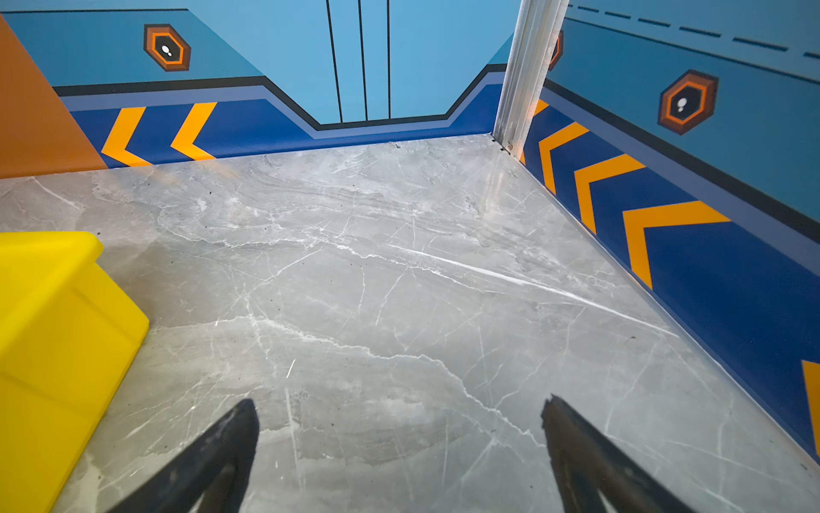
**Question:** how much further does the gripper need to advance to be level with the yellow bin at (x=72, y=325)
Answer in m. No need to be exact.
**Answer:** 0.05 metres.

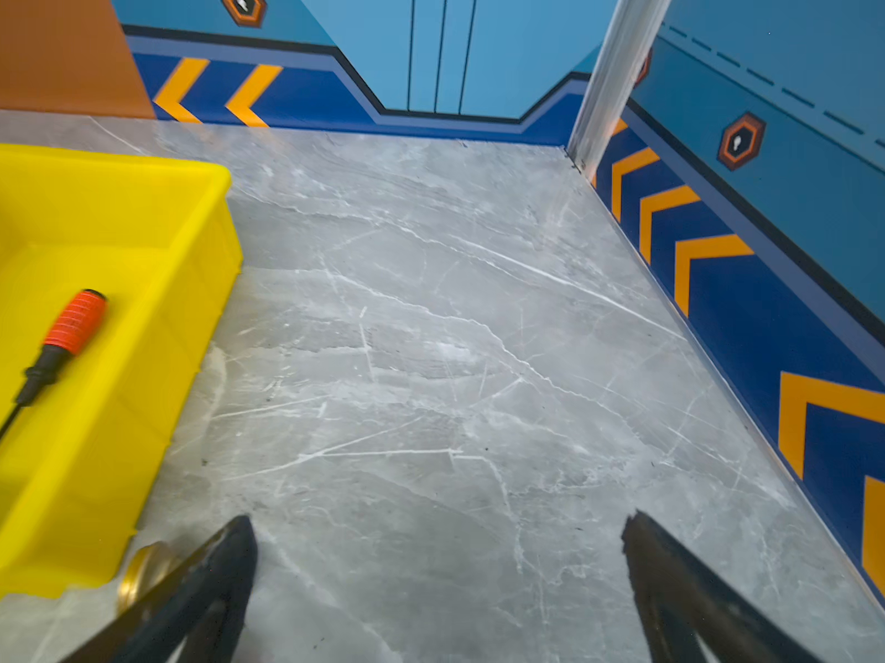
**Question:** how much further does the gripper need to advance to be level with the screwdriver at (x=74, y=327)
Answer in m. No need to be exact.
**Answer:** 0.15 metres.

